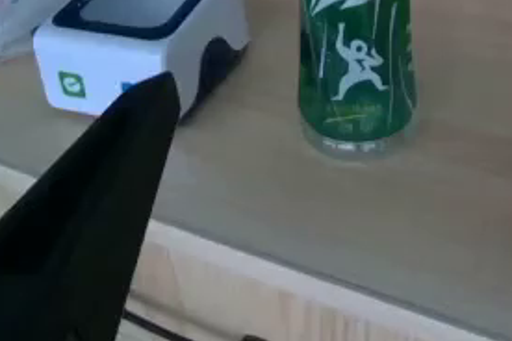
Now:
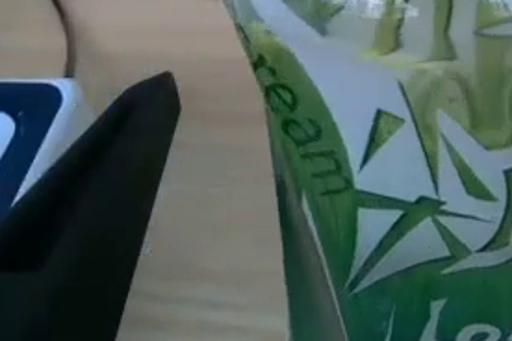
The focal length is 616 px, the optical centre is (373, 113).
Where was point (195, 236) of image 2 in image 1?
[278, 61]
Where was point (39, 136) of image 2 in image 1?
out of view
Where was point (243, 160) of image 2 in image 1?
hidden
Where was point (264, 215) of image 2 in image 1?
hidden
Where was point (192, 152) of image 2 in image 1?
[286, 26]
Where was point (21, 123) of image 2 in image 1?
out of view
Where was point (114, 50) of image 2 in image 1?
out of view
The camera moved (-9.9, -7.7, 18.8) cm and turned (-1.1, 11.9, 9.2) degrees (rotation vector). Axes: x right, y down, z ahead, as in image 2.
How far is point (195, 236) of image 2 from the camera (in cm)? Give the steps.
Same point in image 1: (278, 61)
Lens distortion: small
With the camera's turn undone = (278, 61) rotated by (1.1, -11.9, -9.2) degrees = (132, 73)
Disparity in y = 73 - 236 = -163 px
Pixels from centre = 73 - 113 = -40 px
Depth = (focal length * move down - pixels from centre * move ahead) / disparity = (616 * (-7.7) - (-40) * 18.8) / (-163) = (-4743.2 - (-752)) / (-163) = -3991.2 / (-163) = 24.5 cm
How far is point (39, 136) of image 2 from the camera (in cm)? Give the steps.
Same point in image 1: out of view, so can't triangulate
Estimated depth: about 18.8 cm
